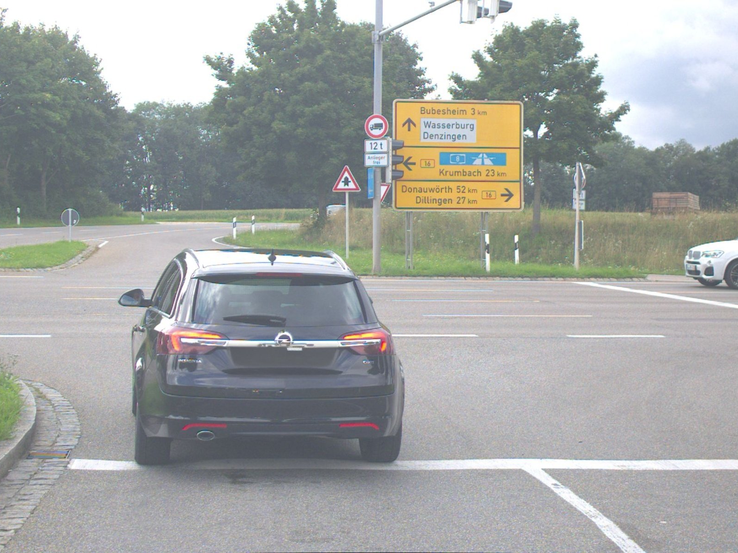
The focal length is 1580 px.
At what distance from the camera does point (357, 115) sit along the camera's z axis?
68.5m

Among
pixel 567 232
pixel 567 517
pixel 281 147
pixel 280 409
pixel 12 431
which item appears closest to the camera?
pixel 567 517

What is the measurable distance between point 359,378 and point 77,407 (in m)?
4.99

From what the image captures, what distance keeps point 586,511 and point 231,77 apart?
6292 cm

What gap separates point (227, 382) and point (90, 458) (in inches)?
74.7

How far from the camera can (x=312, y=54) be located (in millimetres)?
69885

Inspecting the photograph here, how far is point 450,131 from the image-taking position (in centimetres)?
4026

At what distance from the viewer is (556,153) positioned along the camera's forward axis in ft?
189

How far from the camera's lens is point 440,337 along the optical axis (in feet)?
74.2

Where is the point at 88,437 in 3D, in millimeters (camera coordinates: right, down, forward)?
(-2179, 1240, 12266)

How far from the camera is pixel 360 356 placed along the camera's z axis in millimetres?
9966

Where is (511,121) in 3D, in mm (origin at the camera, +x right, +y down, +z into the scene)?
(3653, -3944, 40527)

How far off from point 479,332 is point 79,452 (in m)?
12.7

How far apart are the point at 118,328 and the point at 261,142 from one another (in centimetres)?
4688

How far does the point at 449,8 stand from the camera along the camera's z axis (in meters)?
34.5

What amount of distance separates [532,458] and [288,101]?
2279 inches

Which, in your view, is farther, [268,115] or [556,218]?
[268,115]

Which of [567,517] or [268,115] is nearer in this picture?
[567,517]

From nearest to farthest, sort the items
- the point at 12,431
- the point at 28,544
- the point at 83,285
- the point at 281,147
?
the point at 28,544, the point at 12,431, the point at 83,285, the point at 281,147

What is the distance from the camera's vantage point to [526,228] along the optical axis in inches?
2327

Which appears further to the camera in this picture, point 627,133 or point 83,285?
point 627,133

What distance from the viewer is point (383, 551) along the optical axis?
26.2ft

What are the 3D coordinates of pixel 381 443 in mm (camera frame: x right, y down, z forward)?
(79, 1049, 10017)
